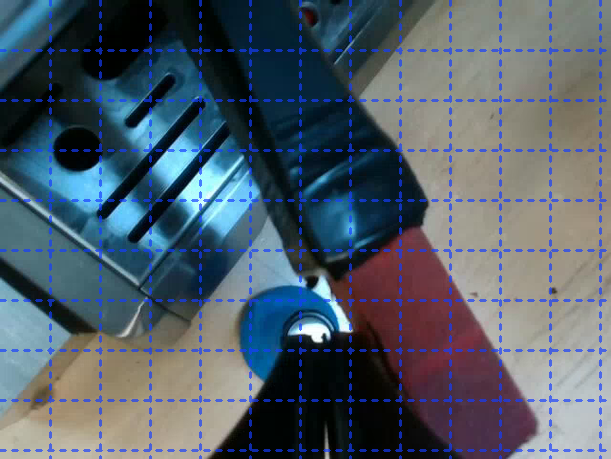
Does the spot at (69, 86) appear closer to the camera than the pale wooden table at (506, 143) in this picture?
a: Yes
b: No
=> a
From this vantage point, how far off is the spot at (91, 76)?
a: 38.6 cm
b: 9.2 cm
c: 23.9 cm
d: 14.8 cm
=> c
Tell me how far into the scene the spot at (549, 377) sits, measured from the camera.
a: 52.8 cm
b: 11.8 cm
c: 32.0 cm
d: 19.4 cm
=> c
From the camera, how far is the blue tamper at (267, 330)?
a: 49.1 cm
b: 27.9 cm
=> b
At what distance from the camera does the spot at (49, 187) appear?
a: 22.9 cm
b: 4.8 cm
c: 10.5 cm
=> a
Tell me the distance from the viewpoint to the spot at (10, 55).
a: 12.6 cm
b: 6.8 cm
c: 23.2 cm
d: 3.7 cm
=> c
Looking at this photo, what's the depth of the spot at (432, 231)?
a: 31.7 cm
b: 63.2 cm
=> a
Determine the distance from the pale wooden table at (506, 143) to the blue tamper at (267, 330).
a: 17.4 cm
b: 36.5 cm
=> a
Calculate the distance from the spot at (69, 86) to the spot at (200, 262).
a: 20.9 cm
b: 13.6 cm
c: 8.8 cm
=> c
